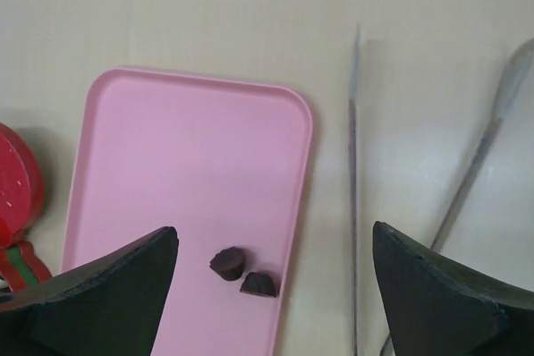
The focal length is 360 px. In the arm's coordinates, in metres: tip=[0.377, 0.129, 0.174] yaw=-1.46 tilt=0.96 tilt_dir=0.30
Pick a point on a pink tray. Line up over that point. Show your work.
Pink tray: at (201, 156)
Going straight down, the gripper lands at: (326, 220)
Gap right in the image ≈ -0.109 m
Gap up in the image ≈ 0.056 m
Image right, in the arm's axes = (cos(yaw), sin(yaw)) = (cos(-1.46), sin(-1.46)) = (0.111, -0.994)
Image up, in the arm's axes = (-sin(yaw), cos(yaw)) = (0.994, 0.111)
Move = gap right · image right + gap up · image up = -0.109 · (0.111, -0.994) + 0.056 · (0.994, 0.111) = (0.044, 0.115) m
Goal = tip + move = (0.377, 0.129) + (0.044, 0.115) = (0.421, 0.244) m
Length of the move = √(0.044² + 0.115²) = 0.123 m
Already lined up (within 0.02 m)? 0.123 ≥ 0.02, so no
